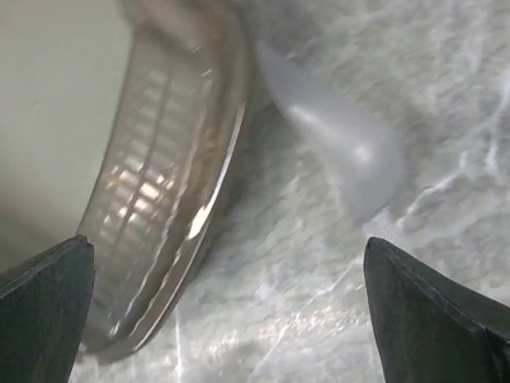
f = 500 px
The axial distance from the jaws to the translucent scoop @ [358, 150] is 139 mm.
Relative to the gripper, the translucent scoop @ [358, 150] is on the right.
